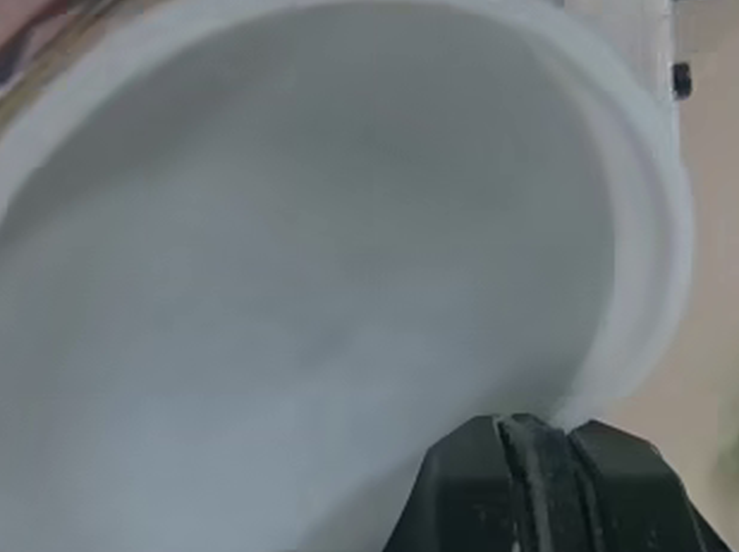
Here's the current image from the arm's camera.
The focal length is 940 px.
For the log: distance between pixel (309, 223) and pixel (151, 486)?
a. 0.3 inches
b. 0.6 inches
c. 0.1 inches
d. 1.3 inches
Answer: d.
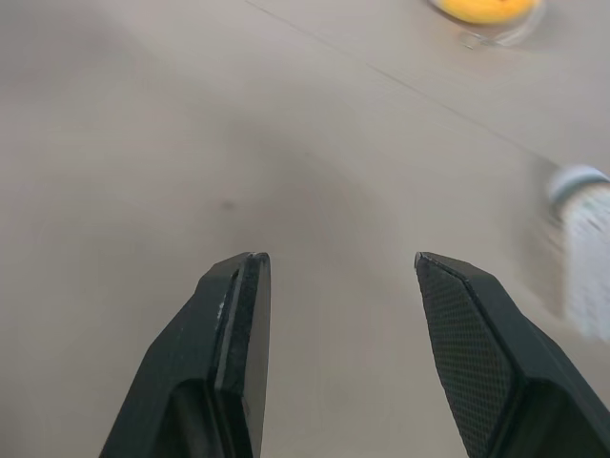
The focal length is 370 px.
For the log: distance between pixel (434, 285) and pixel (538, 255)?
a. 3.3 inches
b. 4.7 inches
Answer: b.
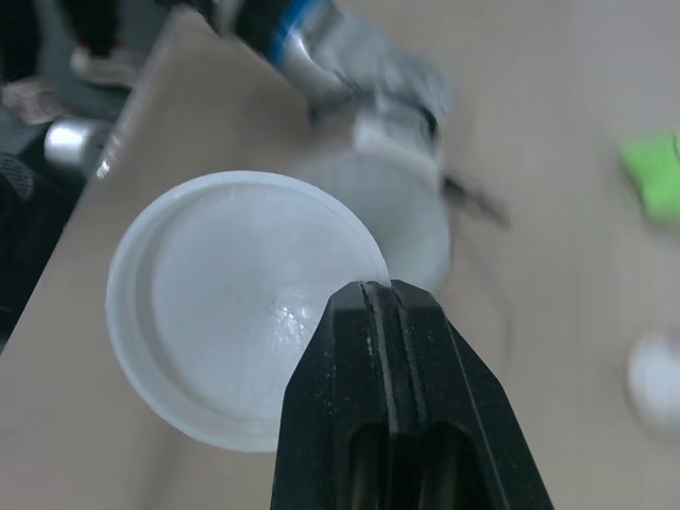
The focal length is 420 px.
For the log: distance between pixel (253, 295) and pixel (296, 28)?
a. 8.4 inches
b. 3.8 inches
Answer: a.
